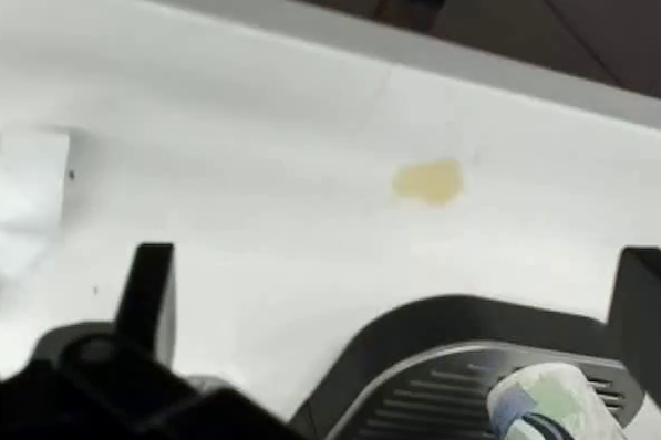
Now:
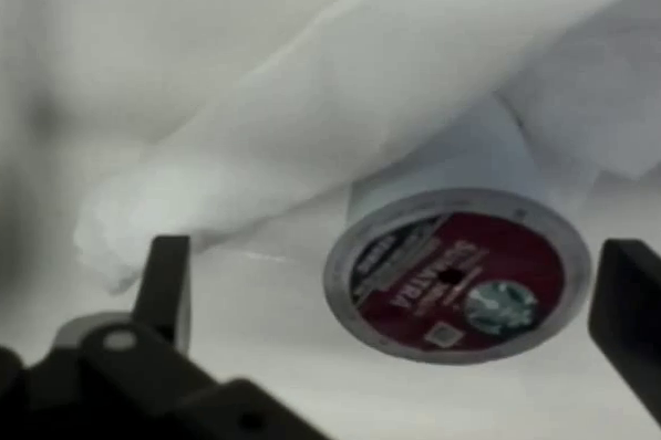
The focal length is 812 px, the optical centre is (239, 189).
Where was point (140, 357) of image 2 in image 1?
on the gripper
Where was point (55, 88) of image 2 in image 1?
out of view
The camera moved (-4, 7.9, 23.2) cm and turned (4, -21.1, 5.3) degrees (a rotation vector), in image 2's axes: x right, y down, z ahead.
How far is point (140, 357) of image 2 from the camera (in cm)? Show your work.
Match in image 1: it moves with the camera, so can't triangulate
Estimated depth ≈ 11.4 cm
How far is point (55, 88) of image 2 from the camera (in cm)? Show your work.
Match in image 1: out of view, so can't triangulate
Estimated depth ≈ 19.9 cm
